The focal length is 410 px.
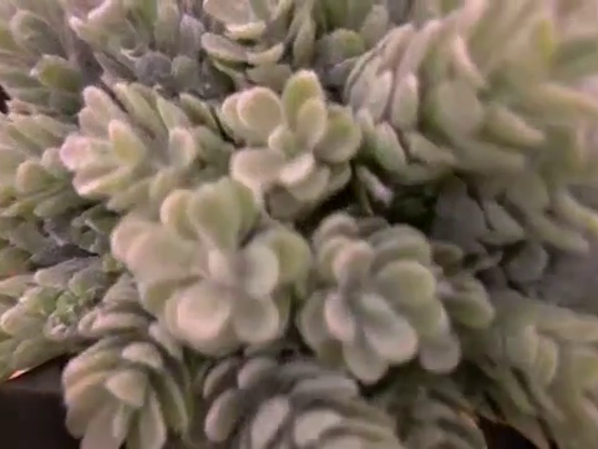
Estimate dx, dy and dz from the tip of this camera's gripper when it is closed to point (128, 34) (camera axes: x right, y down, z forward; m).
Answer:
(-0.039, -0.057, -0.031)

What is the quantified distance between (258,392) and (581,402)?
49mm

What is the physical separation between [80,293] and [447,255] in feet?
0.25

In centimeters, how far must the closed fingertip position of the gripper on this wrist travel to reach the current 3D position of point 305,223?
4.1

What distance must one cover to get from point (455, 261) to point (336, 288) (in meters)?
0.03

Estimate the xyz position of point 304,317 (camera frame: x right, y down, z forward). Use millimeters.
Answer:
(1, 16, 68)

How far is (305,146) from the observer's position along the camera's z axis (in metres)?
0.07

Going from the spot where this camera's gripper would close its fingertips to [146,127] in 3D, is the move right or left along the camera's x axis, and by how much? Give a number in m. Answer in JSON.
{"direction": "left", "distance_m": 0.035}

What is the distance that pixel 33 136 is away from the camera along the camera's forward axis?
0.284 feet

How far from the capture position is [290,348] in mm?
69

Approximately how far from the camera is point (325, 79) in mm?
84

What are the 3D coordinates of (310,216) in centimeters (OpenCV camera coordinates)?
(0.2, -0.1, 7.4)

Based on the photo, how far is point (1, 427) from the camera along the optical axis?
37 mm

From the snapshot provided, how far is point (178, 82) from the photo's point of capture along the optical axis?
3.28 inches

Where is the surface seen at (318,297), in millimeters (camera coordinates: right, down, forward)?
(3, 12, 68)

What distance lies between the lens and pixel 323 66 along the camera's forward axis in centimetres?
8.4

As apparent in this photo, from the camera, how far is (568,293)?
0.08 meters

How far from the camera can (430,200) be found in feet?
0.26

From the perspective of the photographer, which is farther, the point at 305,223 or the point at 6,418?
the point at 305,223

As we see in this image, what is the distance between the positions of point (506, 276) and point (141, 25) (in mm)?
87

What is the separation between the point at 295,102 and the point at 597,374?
2.53 inches

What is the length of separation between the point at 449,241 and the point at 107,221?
0.07 m

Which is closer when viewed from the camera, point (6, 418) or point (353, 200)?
point (6, 418)
